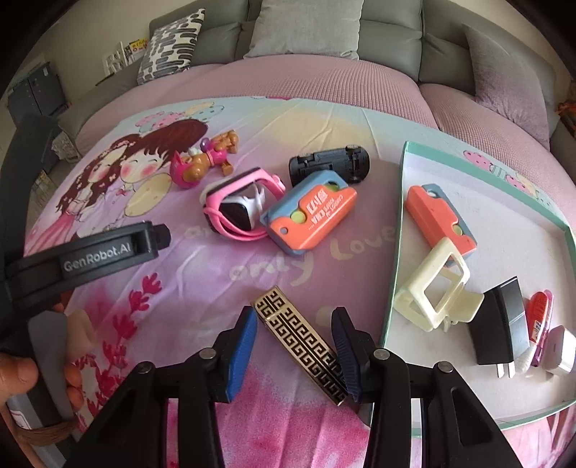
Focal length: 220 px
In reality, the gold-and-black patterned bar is 1.9 cm wide.
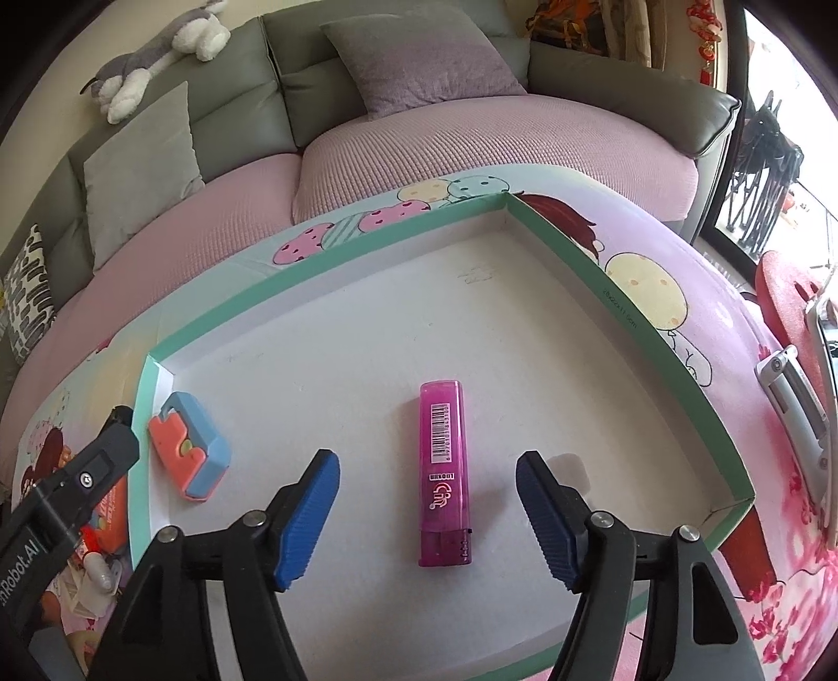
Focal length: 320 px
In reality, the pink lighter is 1.9 cm wide.
